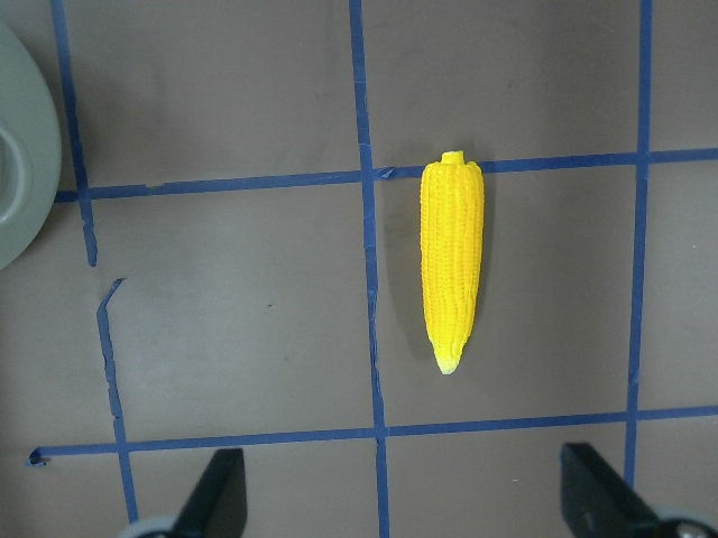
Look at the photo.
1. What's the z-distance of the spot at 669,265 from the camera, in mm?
466
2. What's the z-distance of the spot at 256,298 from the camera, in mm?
469
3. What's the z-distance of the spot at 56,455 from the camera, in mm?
497
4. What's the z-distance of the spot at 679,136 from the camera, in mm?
445
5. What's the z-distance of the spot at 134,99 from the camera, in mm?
434
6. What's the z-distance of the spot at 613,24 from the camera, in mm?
427
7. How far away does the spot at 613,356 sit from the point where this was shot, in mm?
483
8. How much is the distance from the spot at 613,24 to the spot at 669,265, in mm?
214
